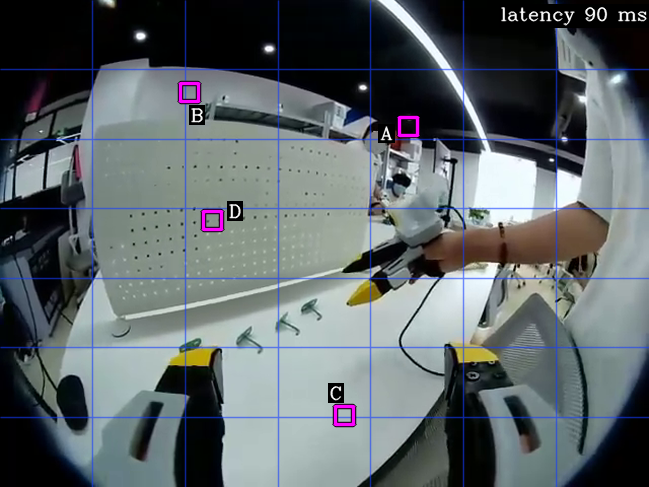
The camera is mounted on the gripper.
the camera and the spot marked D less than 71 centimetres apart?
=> Yep.
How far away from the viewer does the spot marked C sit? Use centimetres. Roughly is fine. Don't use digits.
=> Twenty-one centimetres.
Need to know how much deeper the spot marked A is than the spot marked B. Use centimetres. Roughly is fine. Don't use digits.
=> Two hundred sixty-eight centimetres.
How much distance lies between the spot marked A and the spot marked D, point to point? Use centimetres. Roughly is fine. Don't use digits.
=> Five hundred thirty-nine centimetres.
